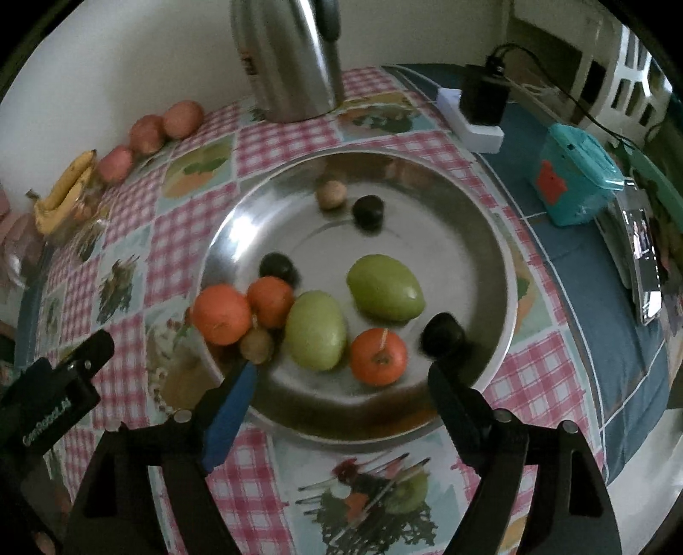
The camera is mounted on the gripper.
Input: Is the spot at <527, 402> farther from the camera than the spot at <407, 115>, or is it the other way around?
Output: My answer is the spot at <407, 115>.
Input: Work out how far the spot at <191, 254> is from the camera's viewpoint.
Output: I'd estimate 8.9 inches.
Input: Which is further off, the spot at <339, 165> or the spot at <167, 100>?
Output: It would be the spot at <167, 100>.
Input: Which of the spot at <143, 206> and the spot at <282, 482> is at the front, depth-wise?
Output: The spot at <282, 482> sits closer.
